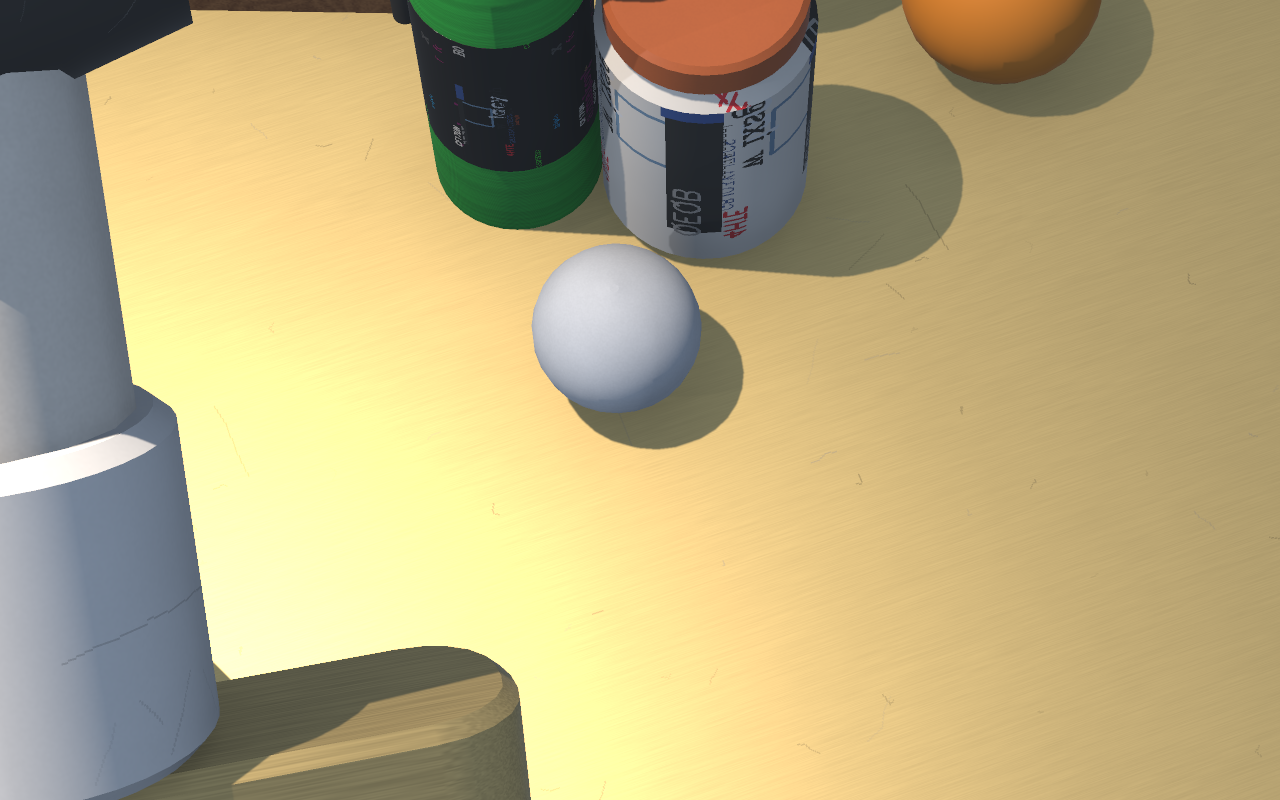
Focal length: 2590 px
(1) i need the depth for the ball @ (616, 328)
A: 46.5 inches
B: 33.0 inches
Solution: B
(2) depth of the spot at (322, 699)
A: 15.8 inches
B: 10.8 inches
Solution: A
(3) What distance separates the spot at (110, 76) from the camera?
A: 61.0 inches
B: 37.3 inches
C: 99.9 inches
Solution: B
(4) Give the depth of the spot at (782, 707) relative to the camera.
A: 15.9 inches
B: 32.9 inches
Solution: B
(5) Please report the distance between the lens and the spot at (618, 221).
A: 61.7 inches
B: 36.1 inches
Solution: B
